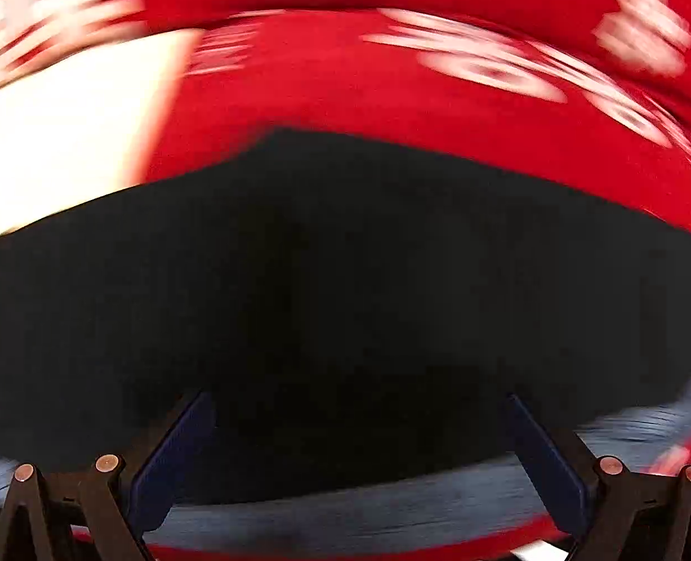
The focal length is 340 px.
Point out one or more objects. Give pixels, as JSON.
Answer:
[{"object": "grey denim-like band", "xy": [347, 522]}]

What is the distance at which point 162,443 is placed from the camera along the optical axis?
7.5cm

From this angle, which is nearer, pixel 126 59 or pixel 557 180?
pixel 557 180

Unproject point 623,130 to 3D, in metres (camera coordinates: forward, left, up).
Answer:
(0.248, -0.289, 0.162)

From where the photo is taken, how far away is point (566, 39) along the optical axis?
0.304 metres

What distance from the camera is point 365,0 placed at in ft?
0.982

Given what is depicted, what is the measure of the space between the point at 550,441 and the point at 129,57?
449mm

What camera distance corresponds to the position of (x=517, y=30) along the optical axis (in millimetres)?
315

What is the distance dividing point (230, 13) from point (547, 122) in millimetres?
359

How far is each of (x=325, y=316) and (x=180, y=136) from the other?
165 mm

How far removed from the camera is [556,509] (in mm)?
61

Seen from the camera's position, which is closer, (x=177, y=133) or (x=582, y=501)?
(x=582, y=501)

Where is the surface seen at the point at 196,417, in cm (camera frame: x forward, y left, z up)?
(9.6, 4.8, -4.3)

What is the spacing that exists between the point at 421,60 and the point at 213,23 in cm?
25.4

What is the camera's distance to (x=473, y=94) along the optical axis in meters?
0.233

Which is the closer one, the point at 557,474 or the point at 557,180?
the point at 557,474

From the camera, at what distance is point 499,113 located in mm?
225

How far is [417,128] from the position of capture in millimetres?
210
